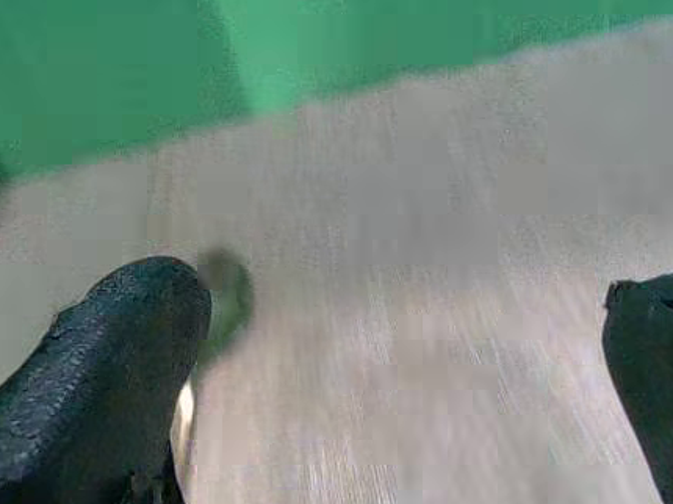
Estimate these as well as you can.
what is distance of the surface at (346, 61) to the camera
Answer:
It's roughly 41.7 cm from the lens.
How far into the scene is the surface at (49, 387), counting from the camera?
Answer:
The camera is 6.6 cm from the surface at (49, 387).
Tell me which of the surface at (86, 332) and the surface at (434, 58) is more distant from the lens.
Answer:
The surface at (434, 58), it's more distant.
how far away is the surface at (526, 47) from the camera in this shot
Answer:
42.7 cm from the camera.
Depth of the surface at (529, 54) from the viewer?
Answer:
Estimated at 42.8 cm.
